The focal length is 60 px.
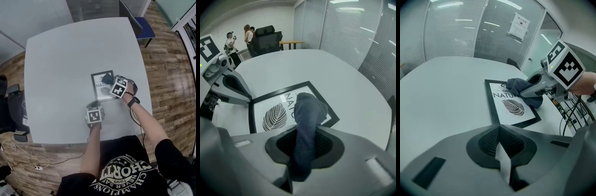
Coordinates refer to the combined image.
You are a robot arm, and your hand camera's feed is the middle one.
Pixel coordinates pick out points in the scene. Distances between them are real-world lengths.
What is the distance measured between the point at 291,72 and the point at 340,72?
28.0cm

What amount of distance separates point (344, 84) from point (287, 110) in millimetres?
260

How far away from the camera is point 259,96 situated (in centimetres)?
17.0

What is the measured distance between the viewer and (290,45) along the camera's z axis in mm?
1659

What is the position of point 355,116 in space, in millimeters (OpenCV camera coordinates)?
(177, 60, 127)

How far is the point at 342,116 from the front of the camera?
0.133 metres

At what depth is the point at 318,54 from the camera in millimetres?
447

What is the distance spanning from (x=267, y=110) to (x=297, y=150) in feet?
0.378

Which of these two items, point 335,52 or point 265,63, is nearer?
point 265,63

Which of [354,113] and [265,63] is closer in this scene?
[354,113]

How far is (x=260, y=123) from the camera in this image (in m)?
0.124

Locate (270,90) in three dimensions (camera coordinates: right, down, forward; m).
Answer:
(-0.091, -0.024, 0.184)

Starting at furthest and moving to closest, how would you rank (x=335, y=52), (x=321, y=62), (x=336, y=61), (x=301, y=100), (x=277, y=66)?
(x=335, y=52)
(x=336, y=61)
(x=321, y=62)
(x=277, y=66)
(x=301, y=100)

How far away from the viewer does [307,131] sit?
0.255 feet

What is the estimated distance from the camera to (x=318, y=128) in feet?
0.272

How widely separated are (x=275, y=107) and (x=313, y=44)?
83.76 inches

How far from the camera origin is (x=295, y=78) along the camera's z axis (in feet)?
0.718

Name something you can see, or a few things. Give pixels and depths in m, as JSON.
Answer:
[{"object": "dark blue cloth", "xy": [307, 115], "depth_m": 0.092}]
